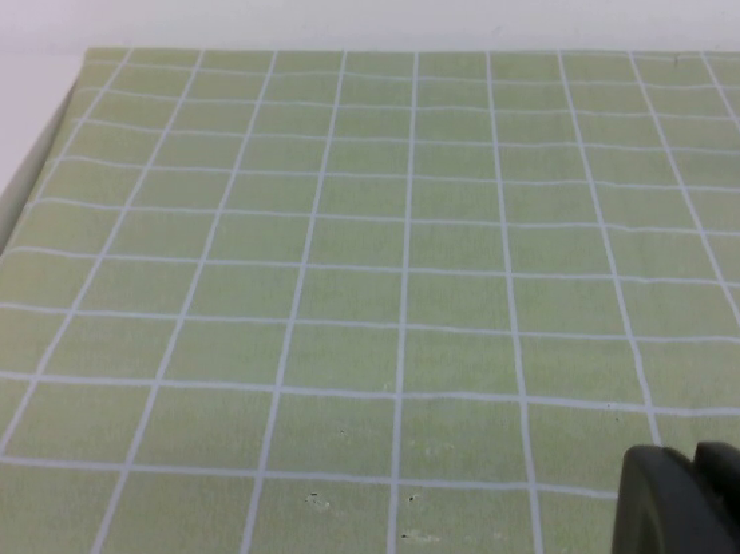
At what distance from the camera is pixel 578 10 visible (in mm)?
553

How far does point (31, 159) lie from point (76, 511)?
23.4 centimetres

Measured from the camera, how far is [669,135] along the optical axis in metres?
0.484

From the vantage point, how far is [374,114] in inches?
19.44

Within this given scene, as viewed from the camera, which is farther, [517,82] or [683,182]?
[517,82]

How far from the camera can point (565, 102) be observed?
1.679ft

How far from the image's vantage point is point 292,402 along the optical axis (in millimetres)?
311

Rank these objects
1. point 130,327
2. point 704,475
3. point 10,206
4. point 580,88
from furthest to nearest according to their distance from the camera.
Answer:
point 580,88 > point 10,206 > point 130,327 > point 704,475

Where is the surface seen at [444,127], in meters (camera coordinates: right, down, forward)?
(0.044, -0.088, 0.483)

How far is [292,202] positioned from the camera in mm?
417

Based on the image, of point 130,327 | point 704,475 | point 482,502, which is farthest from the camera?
point 130,327

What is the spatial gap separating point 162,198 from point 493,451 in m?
0.217

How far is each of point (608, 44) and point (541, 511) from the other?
0.392m

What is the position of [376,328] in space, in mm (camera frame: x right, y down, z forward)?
(3, 22, 347)

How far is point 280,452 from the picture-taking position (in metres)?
0.292

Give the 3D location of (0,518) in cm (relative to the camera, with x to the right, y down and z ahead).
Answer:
(-12.1, 7.9, 26.5)

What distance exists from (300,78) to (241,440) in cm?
29.7

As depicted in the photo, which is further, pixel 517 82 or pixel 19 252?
pixel 517 82

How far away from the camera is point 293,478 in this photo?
0.283 metres

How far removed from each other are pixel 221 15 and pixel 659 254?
33.0 centimetres

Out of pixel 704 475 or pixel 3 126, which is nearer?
pixel 704 475

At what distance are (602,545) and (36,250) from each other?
0.273 meters

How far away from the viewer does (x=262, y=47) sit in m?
0.565
